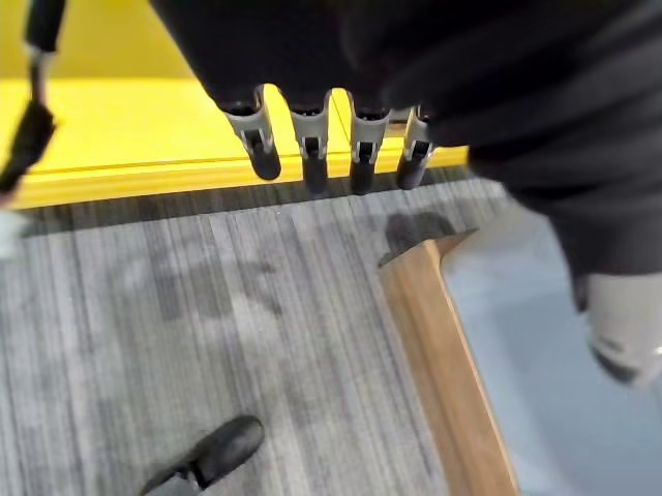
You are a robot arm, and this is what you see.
farther from viewpoint the spot at pixel (300,220) vs the spot at pixel (448,283): The spot at pixel (300,220)
the spot at pixel (156,358) depth: 523 millimeters
the spot at pixel (197,142) observed depth: 410 millimeters
